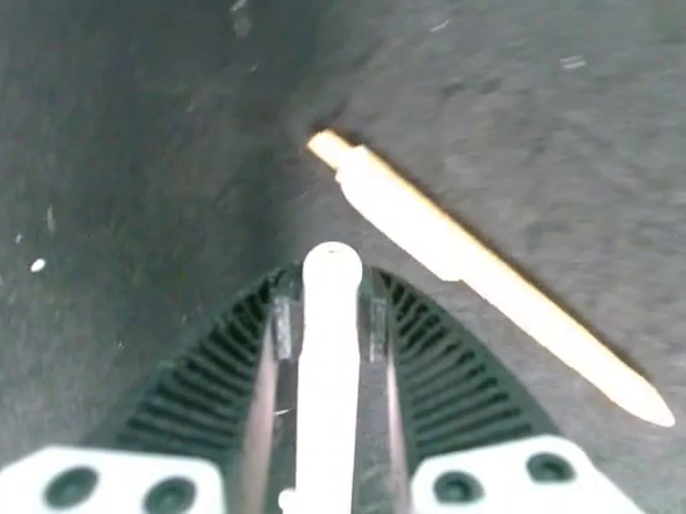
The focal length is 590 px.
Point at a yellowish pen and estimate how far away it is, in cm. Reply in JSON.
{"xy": [480, 265], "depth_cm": 18.5}
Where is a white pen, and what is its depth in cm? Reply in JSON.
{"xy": [332, 383], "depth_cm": 13.3}
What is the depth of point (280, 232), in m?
0.188
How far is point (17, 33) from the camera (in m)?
0.176
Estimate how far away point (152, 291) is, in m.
0.194
